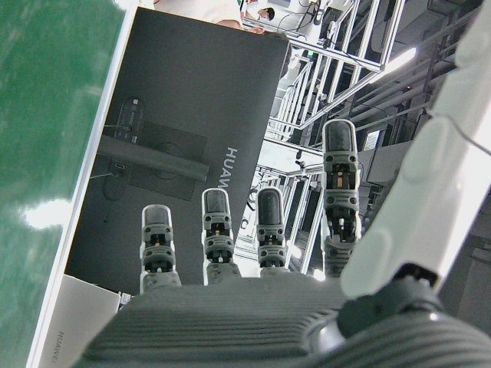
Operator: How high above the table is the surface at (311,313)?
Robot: approximately 4.2 inches
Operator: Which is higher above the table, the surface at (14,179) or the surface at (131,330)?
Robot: the surface at (131,330)
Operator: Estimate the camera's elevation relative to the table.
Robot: approximately 2.8 inches
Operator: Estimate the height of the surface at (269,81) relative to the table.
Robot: approximately 5.5 inches
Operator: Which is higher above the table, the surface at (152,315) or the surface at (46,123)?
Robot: the surface at (152,315)
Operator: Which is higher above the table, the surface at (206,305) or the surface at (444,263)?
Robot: the surface at (444,263)
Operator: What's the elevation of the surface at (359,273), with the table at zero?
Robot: approximately 4.4 inches
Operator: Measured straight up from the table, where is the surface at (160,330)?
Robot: approximately 2.8 inches
